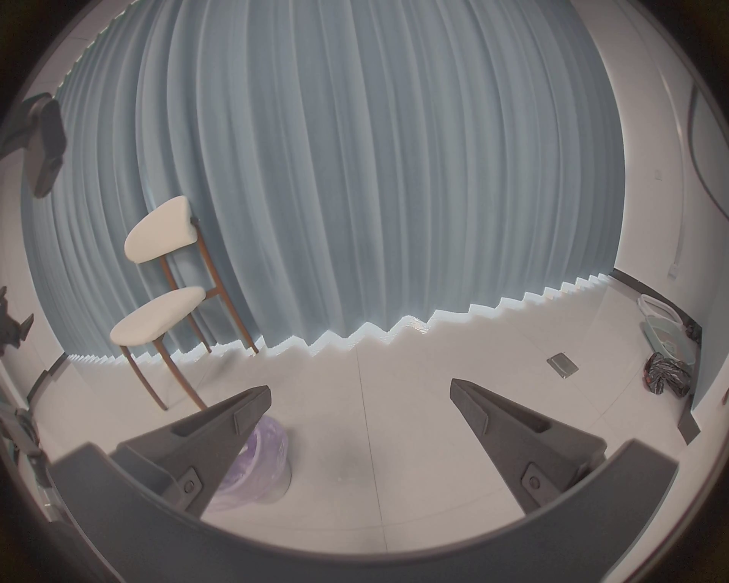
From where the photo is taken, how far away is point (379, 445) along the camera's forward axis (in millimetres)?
490

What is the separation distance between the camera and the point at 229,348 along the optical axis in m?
0.972

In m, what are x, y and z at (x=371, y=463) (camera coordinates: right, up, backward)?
(0.024, -0.481, -0.442)

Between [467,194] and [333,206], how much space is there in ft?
1.794

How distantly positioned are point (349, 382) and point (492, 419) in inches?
28.60

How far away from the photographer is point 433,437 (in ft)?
1.570

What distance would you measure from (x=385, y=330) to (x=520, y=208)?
0.876 m

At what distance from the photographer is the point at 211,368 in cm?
83.3

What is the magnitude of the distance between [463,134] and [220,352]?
1.587 m

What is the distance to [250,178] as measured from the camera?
1.994 feet

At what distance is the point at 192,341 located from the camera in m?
0.910

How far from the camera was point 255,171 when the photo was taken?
1.872 feet

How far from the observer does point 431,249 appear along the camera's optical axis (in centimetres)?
77.0

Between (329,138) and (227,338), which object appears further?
(227,338)

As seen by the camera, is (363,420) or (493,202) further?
(493,202)

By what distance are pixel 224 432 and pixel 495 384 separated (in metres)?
0.788

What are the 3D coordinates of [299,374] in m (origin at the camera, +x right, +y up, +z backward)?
(-0.274, -0.350, -0.779)

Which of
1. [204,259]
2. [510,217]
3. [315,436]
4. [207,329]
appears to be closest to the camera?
[315,436]

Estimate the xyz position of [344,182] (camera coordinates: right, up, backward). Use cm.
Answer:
(-7.3, 41.3, -68.5)

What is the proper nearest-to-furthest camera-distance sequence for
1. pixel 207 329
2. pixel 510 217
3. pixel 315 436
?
pixel 315 436, pixel 510 217, pixel 207 329

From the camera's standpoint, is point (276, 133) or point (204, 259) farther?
point (204, 259)

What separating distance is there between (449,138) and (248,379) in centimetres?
130.8

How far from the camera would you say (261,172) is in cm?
56.6
